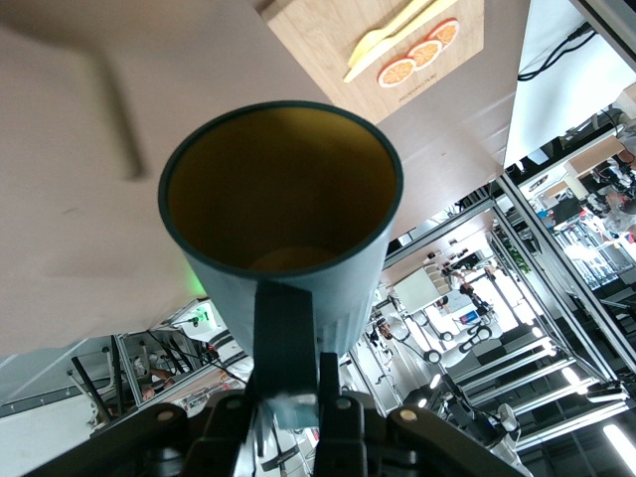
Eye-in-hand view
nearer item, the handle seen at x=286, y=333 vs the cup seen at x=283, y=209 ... handle
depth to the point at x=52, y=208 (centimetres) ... 49.2
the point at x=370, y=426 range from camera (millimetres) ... 113
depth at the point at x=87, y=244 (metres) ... 0.603
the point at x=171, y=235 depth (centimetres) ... 12.0
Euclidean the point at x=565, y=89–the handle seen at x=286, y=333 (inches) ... 48.4
